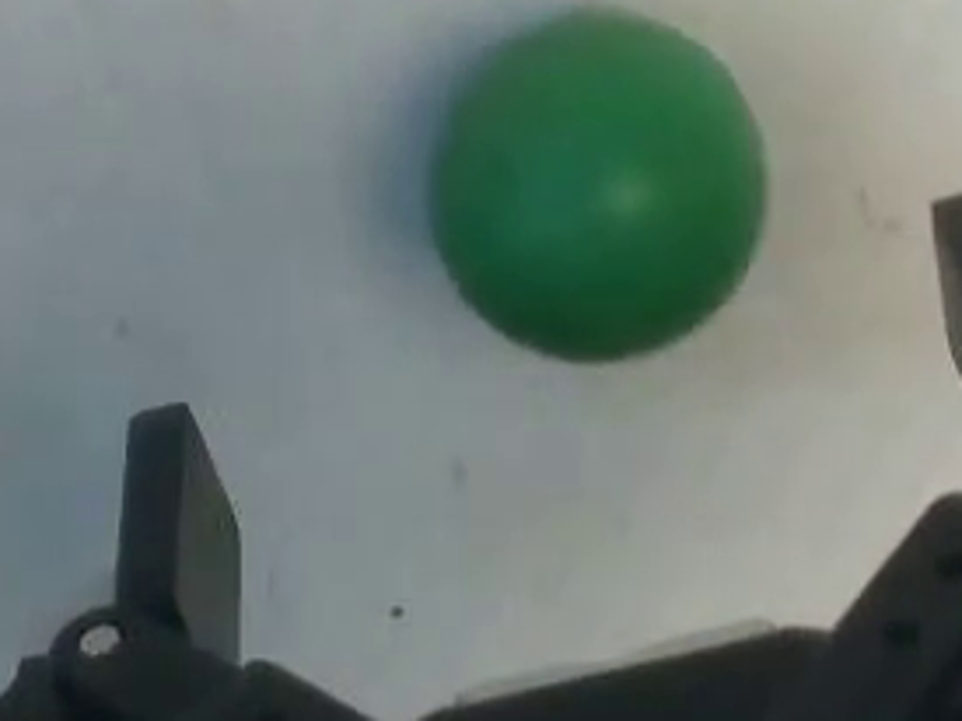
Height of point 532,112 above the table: 31 mm
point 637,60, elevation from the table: 27 mm
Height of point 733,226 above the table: 36 mm
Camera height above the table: 264 mm
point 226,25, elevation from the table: 0 mm
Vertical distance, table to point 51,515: 0 mm
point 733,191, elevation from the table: 35 mm
